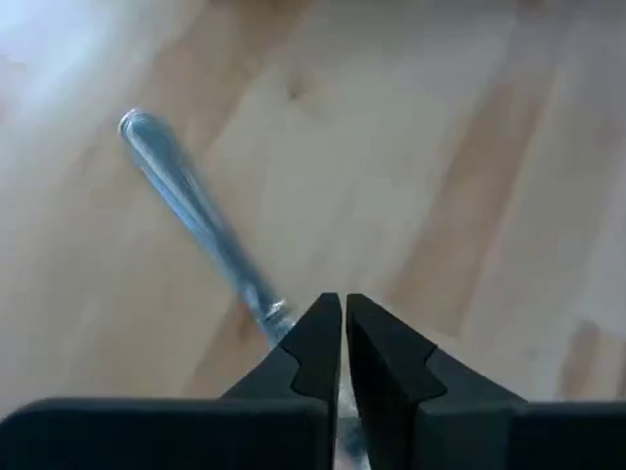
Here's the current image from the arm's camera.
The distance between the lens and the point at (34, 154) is 7 in.
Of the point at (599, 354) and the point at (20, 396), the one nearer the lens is the point at (20, 396).
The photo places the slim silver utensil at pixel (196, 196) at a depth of 7 in.
